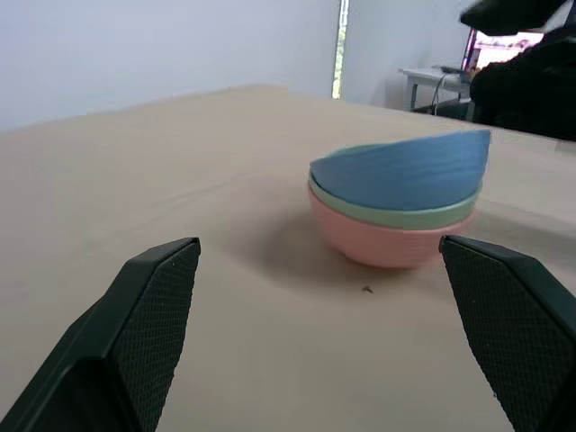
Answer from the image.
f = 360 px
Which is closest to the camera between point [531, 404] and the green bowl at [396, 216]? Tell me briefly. Should be point [531, 404].
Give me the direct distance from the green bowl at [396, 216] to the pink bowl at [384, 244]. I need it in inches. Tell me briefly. It's about 0.9 in.
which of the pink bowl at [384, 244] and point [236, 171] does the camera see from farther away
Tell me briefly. My answer is point [236, 171].
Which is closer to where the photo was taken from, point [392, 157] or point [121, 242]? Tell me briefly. That would be point [392, 157].
